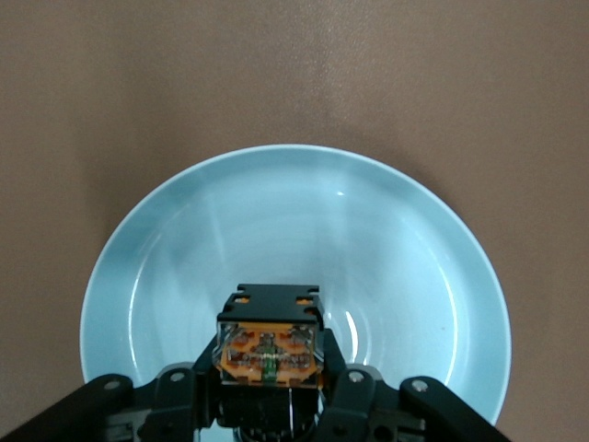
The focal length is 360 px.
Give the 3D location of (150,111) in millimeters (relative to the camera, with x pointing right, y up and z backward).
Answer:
(-65, 50, -158)

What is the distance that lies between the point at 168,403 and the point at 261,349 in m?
0.033

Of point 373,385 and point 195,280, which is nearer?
point 373,385

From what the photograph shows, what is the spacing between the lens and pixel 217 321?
121 millimetres

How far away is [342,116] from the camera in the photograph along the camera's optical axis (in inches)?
6.09

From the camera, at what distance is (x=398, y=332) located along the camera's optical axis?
6.57 inches

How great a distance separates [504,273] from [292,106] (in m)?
0.124

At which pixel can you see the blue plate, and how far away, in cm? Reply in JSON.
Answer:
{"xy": [277, 212], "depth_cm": 15.9}

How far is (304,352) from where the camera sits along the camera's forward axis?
11.8cm

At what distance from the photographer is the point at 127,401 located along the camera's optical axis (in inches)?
4.12

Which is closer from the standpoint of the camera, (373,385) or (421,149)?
(373,385)

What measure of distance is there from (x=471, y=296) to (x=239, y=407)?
107 mm

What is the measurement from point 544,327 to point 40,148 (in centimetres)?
25.0

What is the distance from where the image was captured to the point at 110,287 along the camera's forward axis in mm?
159

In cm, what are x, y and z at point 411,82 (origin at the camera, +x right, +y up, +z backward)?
(4.9, 6.1, -15.1)

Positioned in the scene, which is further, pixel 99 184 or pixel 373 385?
pixel 99 184

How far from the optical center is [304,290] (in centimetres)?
14.2

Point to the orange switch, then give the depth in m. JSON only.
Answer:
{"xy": [269, 344], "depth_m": 0.119}

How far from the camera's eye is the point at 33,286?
0.175 metres
